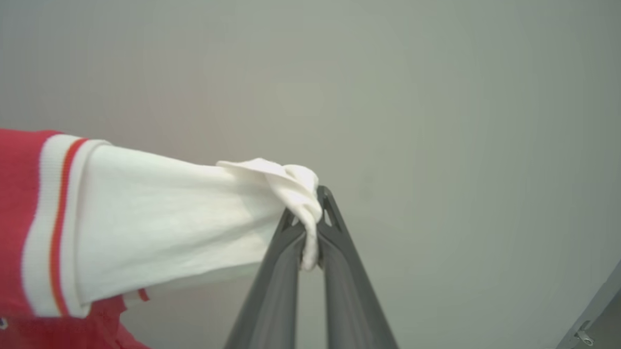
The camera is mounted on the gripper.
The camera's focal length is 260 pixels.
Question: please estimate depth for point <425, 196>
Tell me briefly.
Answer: The distance from the camera to point <425, 196> is 264 millimeters.

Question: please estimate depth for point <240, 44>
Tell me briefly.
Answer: The distance from the camera to point <240, 44> is 233 millimeters.

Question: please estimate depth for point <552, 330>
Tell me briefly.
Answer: The distance from the camera to point <552, 330> is 348 millimeters.

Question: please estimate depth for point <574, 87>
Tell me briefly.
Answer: The distance from the camera to point <574, 87> is 272 millimeters.

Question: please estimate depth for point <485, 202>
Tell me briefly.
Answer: The distance from the camera to point <485, 202> is 266 millimeters.

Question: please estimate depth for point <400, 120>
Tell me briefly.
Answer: The distance from the camera to point <400, 120> is 260 millimeters.

